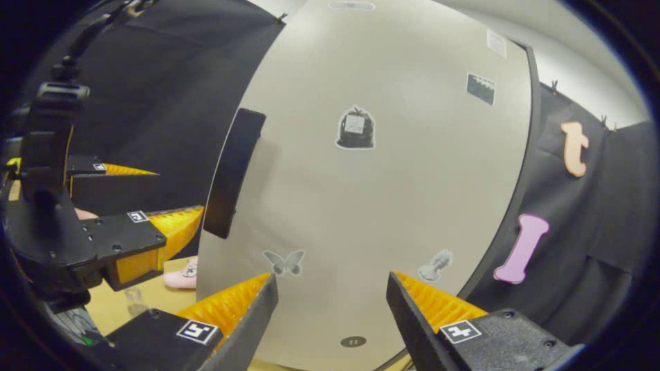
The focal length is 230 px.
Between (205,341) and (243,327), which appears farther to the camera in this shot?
(243,327)

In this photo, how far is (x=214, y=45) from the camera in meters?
0.30

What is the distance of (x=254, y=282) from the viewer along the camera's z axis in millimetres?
125

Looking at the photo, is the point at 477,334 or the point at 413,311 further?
the point at 413,311

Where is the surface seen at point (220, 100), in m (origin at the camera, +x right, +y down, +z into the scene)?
(-0.177, -0.158, 0.305)

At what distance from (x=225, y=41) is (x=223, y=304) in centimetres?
45.9

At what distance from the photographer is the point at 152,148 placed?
295mm

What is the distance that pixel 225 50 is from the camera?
11.90 inches

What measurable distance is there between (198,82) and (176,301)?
23.84 inches

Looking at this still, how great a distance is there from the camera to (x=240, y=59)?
12.09 inches

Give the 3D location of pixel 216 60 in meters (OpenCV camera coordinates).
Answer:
(-0.203, -0.258, 0.301)

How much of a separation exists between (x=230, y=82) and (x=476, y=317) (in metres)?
0.43

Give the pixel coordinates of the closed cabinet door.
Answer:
(382, 187)

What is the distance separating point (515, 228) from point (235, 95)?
86.3 cm

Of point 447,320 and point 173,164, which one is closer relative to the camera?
point 447,320

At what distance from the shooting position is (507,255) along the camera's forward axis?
52.9 centimetres

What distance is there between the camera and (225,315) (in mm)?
83

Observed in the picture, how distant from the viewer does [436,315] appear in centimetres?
8.1
